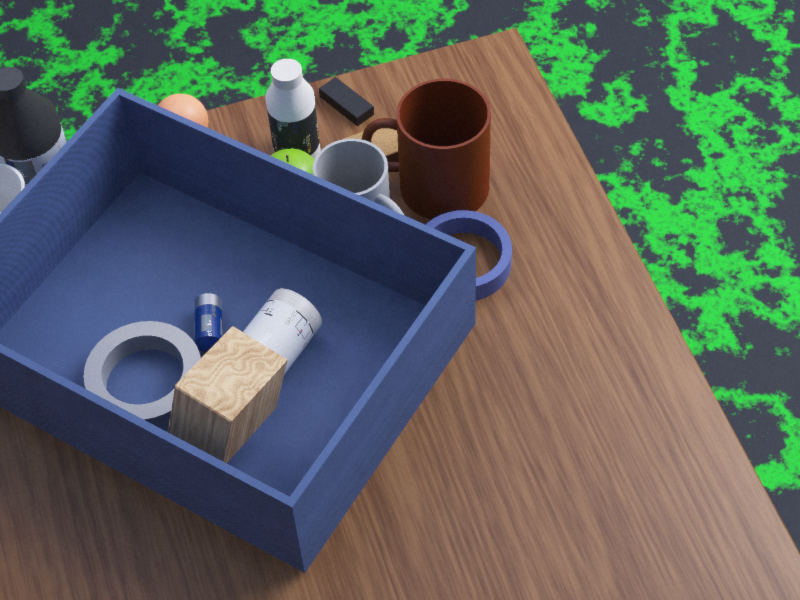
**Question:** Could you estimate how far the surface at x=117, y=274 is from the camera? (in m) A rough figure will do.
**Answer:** Along the camera's viewing axis, the surface at x=117, y=274 is 1.5 metres out.

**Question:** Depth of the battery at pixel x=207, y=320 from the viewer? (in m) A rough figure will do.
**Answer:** The battery at pixel x=207, y=320 lies at roughly 1.5 metres from the camera.

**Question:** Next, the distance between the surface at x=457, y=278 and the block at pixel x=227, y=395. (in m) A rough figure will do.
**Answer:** The Euclidean distance from the surface at x=457, y=278 to the block at pixel x=227, y=395 measures 0.2 metres.

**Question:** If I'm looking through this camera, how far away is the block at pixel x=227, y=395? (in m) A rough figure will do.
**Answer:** The picture puts the block at pixel x=227, y=395 at a depth of 1.3 metres.

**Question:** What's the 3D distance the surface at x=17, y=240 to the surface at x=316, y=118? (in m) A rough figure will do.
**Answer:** The segment joining the surface at x=17, y=240 and the surface at x=316, y=118 has a length of 0.3 metres.

